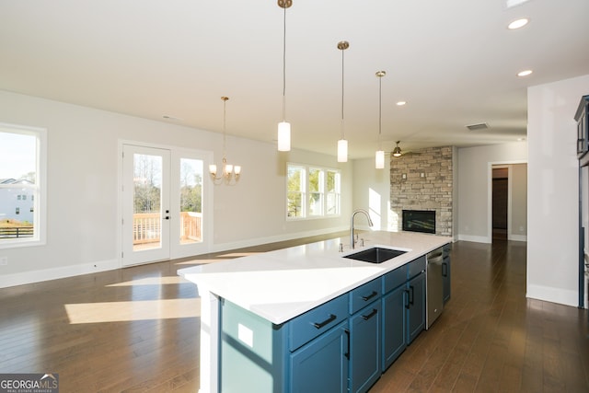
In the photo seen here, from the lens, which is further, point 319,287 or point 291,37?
point 291,37

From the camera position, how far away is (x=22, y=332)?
8.74 ft

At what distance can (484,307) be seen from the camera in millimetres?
3369

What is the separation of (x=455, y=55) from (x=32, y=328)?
16.7 feet

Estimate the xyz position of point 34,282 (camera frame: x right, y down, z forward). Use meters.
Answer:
(-3.89, 1.28, 4.12)

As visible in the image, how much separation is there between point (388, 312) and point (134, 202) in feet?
16.0

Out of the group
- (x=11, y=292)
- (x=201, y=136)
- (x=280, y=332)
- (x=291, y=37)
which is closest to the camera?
(x=280, y=332)

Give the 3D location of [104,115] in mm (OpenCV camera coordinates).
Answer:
(-3297, -1405, 4781)

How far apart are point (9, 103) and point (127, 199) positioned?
2.04 m

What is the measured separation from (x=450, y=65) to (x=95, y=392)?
4335mm

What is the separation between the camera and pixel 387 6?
2104mm

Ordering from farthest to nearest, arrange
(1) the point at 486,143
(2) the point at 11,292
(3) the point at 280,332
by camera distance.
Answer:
(1) the point at 486,143 → (2) the point at 11,292 → (3) the point at 280,332

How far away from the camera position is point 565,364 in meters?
2.28

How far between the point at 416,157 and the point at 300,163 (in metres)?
3.54

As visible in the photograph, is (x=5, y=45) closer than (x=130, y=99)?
Yes

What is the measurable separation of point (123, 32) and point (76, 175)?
3.09 m

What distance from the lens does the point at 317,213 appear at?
9.37m

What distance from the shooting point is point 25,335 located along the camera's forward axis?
2621 millimetres

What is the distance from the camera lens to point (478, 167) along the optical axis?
7.89 metres

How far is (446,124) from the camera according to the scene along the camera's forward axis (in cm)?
554

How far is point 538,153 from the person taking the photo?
3641 millimetres

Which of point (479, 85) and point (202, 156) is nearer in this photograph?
point (479, 85)

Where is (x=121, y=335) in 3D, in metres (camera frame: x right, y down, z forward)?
(-1.67, 1.34, 2.66)
